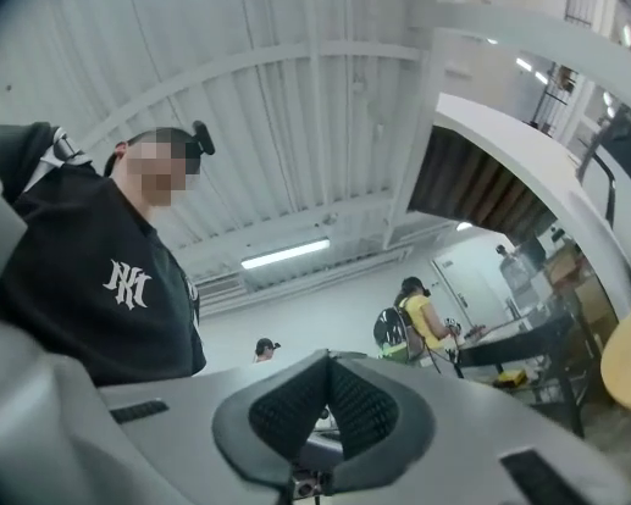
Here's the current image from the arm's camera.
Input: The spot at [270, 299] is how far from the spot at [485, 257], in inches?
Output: 194.9 in
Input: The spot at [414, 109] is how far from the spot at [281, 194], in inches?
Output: 63.7 in
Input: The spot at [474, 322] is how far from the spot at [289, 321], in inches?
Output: 143.3 in
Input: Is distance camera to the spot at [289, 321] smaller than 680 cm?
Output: yes
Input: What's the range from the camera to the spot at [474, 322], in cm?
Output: 276.3 cm
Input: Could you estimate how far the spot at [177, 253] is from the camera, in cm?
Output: 229.6 cm
